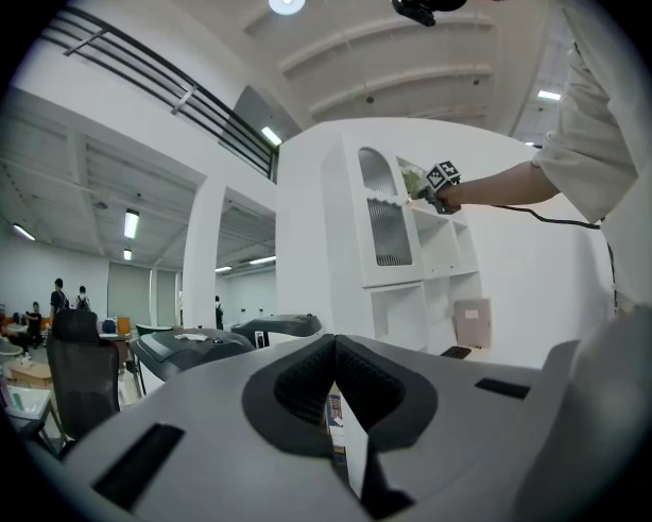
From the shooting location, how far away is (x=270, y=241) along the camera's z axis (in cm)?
358.4

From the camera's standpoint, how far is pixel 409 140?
133.1 cm

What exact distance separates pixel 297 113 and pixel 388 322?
4771 mm

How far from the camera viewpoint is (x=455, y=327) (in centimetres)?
94.7

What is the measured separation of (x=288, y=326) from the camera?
1110 millimetres

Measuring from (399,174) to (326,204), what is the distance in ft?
1.215

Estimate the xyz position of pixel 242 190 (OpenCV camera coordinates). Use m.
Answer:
(-0.945, -0.783, 1.613)

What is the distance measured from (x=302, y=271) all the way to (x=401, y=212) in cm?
128.3

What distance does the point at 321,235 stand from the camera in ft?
5.397

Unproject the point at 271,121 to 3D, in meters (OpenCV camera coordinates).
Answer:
(-1.364, -3.363, 3.047)

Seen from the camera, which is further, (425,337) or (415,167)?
(415,167)

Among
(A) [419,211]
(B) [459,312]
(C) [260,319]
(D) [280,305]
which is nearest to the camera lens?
(A) [419,211]

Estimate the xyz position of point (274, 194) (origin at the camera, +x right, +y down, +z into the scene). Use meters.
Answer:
(-0.737, -0.947, 2.127)

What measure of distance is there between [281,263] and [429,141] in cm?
211.2

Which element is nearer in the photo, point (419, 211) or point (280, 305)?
point (419, 211)

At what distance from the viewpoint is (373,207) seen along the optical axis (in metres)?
0.530

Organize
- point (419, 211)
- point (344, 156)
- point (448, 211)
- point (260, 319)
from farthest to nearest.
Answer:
point (260, 319) → point (419, 211) → point (344, 156) → point (448, 211)

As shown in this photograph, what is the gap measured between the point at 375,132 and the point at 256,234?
2.733m

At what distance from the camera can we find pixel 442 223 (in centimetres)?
81.4

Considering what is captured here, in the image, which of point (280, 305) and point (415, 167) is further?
point (280, 305)

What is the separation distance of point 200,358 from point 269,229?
9.078 ft

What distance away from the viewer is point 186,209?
1917 millimetres

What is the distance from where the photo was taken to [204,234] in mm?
1198
